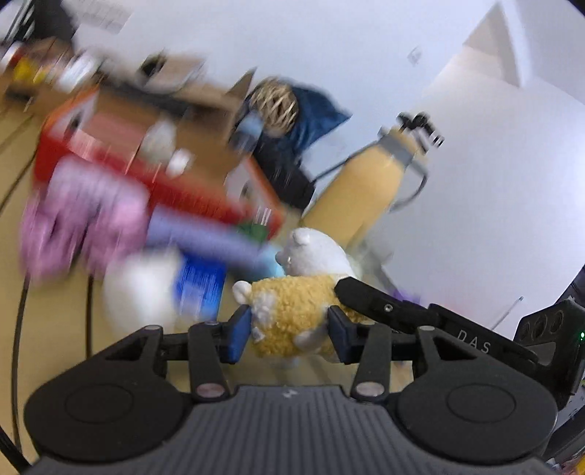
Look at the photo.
[request] Where along the depth axis is the red cardboard box at column 154, row 172, counting from the camera?
[reply] 246 mm
[request] How much is the distance from the spot at column 203, row 118 to the red cardboard box at column 154, row 172?
[reply] 428 mm
[request] I need to know which of the spot at column 160, row 207 and the spot at column 497, row 248 is farther from the camera.
[reply] The spot at column 497, row 248
[request] Let me know the depth of the spot at column 174, row 135.
[reply] 425 mm
[request] Camera-to-spot at column 182, row 266 range?
[reply] 246 mm
[request] the spot at column 478, row 112 or the spot at column 203, row 118 nearer to camera
[reply] The spot at column 203, row 118
[request] Camera-to-spot at column 460, row 94 range?
[reply] 1925 mm
